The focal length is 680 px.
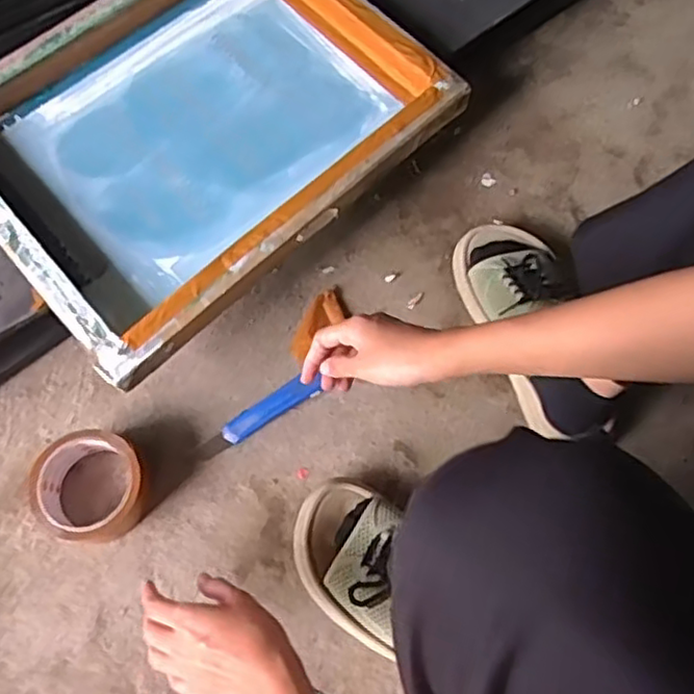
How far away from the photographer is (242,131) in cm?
69.0

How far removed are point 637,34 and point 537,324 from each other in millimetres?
621

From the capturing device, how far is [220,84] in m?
0.70

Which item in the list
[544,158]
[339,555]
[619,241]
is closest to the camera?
[619,241]

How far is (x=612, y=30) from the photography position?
2.733 ft

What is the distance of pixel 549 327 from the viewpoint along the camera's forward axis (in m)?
0.41

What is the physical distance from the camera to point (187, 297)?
1.953 ft

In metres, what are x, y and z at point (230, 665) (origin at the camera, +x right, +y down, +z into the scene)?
(-0.077, 0.210, 0.466)

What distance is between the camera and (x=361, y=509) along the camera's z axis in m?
0.60

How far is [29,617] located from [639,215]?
0.60m

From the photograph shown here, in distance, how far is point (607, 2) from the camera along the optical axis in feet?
2.77

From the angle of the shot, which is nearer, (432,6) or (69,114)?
(69,114)

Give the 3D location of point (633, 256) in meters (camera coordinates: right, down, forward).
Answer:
(0.203, -0.065, 0.481)

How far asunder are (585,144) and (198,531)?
0.60 m

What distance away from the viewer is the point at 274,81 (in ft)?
2.32

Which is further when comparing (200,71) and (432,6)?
(432,6)

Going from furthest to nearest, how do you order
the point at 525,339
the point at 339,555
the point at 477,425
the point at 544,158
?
the point at 544,158, the point at 477,425, the point at 339,555, the point at 525,339

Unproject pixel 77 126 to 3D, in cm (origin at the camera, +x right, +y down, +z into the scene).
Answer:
(-27.7, -22.7, 68.5)

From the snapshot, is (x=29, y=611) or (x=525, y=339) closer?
(x=525, y=339)

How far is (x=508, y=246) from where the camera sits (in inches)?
27.38

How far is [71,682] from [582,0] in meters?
0.93

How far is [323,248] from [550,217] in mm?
258
